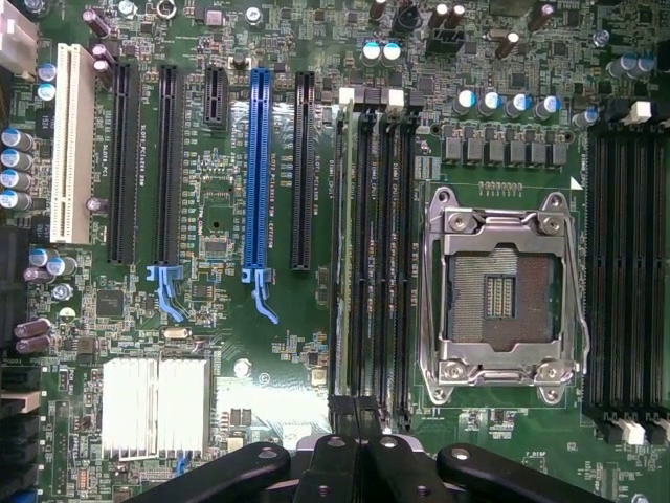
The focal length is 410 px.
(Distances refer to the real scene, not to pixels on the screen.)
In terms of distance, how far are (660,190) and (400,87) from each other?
138mm

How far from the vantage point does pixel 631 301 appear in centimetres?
19.9

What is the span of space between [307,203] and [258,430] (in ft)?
0.354

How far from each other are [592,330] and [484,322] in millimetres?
54

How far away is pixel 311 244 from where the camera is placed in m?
0.194

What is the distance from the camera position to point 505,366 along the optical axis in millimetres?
194

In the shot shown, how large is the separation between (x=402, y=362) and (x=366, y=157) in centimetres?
9.8

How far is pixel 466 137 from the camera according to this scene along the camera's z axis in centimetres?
19.8

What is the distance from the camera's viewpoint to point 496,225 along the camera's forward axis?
0.193m

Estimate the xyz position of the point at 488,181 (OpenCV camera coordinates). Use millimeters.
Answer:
(75, -36, 199)

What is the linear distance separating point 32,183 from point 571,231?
253 millimetres

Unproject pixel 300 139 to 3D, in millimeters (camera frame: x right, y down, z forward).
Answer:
(-16, -54, 193)

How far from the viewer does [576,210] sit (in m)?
0.201

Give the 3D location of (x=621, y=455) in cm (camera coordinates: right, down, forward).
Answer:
(14.2, 9.8, 20.1)

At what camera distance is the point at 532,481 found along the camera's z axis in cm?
8.5

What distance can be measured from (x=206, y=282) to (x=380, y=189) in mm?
92

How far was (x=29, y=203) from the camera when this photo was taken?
18.6 cm

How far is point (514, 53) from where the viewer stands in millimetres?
201
